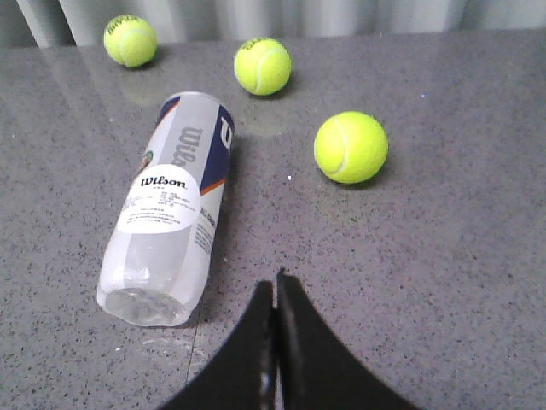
Q1. I wonder if the surface at x=191, y=53 is further away from the camera than the tennis can @ x=171, y=206.
A1. Yes.

Q2. I'd like the distance from the camera to the surface at x=114, y=130. I need it in m. Round it. Tell me briefly.
A2. About 0.49m from the camera.

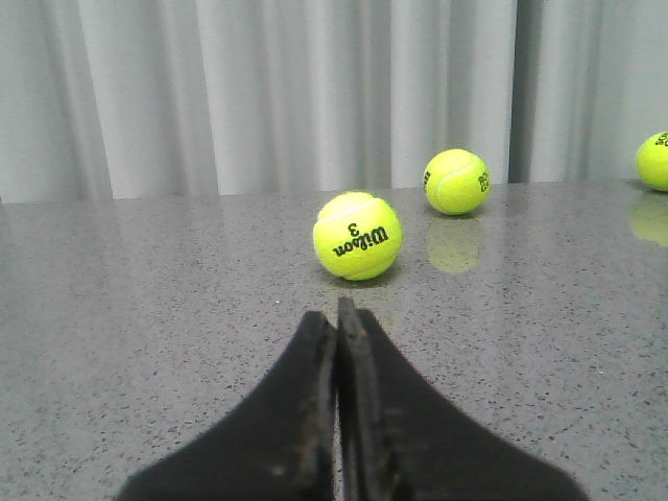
Q3. I wonder if the surface at x=637, y=336 is further away from the camera than the Wilson tennis ball @ x=357, y=236.
A3. No.

Q4. I'd like the distance from the camera to the surface at x=249, y=466. I need it in m. Round it. Tell me briefly.
A4. About 0.06m from the camera.

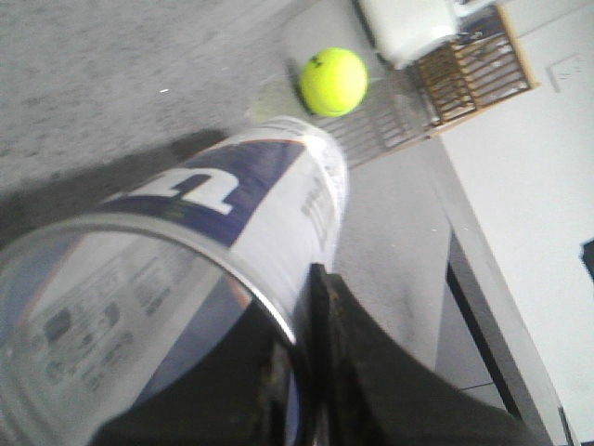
Q5. I wonder if the surface at x=19, y=328 is further away from the camera than the surface at x=188, y=300.
A5. No.

Q6. I'd like the distance from the camera to the surface at x=220, y=19. I need it in m. Round it. Tell me briefly.
A6. About 0.34m from the camera.

